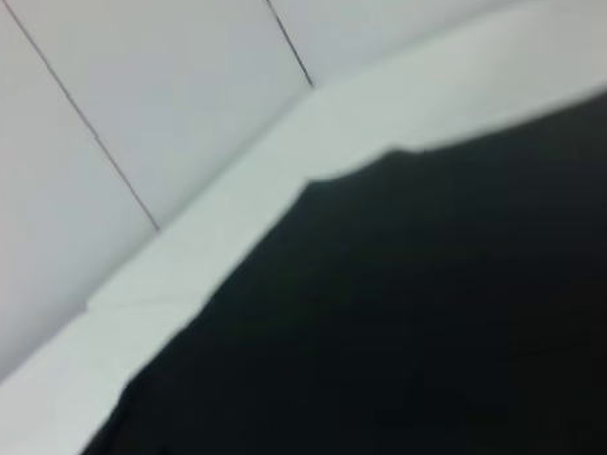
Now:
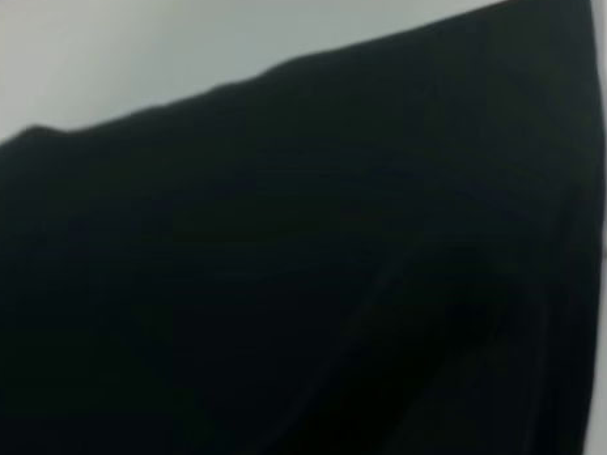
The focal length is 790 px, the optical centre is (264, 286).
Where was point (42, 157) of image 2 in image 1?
[396, 169]
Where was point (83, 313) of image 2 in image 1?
[428, 262]
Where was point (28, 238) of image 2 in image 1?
[386, 221]
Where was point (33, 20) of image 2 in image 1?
[389, 77]
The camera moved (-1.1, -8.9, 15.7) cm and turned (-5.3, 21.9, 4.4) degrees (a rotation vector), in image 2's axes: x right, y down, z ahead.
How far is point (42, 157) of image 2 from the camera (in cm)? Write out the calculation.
Match in image 1: (396, 169)
Lens distortion: small
With the camera's turn undone = (396, 169) rotated by (5.3, -21.9, -4.4) degrees = (77, 92)
Parallax in y = 92 - 157 = -65 px
Pixels from centre = 92 - 286 = -194 px
Depth = (focal length * move down - pixels from centre * move ahead) / parallax = (790 * (-8.9) - (-194) * 15.7) / (-65) = (-7031 - (-3045.8)) / (-65) = -3985.2 / (-65) = 61.3 cm
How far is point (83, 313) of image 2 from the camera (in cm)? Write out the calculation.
Match in image 1: (428, 262)
Lens distortion: small
With the camera's turn undone = (428, 262) rotated by (5.3, -21.9, -4.4) degrees = (117, 187)
Parallax in y = 187 - 313 = -126 px
Pixels from centre = 187 - 286 = -99 px
Depth = (focal length * move down - pixels from centre * move ahead) / parallax = (790 * (-8.9) - (-99) * 15.7) / (-126) = (-7031 - (-1554.3)) / (-126) = -5476.7 / (-126) = 43.5 cm
